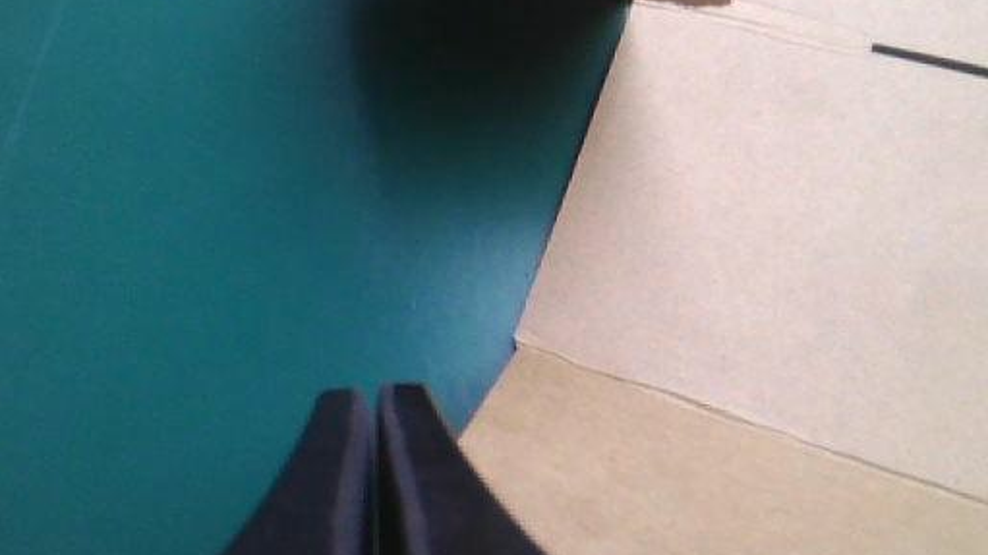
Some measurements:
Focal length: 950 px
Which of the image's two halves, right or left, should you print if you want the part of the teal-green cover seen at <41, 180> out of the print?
right

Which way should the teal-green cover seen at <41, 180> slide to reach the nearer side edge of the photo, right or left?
left

